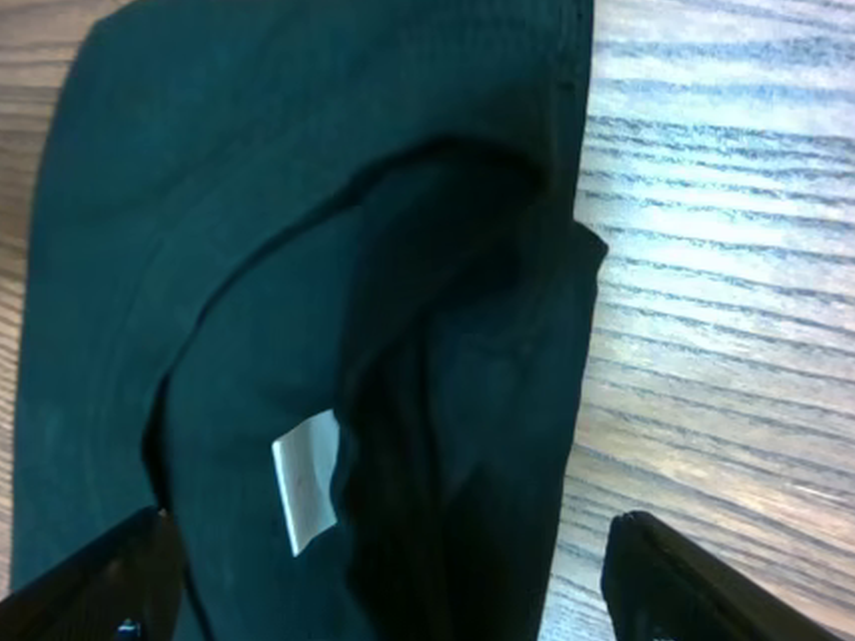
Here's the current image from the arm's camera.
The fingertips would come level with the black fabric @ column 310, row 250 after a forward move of 111 mm.
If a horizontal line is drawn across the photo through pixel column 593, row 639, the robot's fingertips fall above it.
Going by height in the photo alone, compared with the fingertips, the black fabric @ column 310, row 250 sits higher.
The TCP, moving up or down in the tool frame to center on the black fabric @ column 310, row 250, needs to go 6 mm up.
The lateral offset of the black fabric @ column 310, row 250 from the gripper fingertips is 25 mm left.
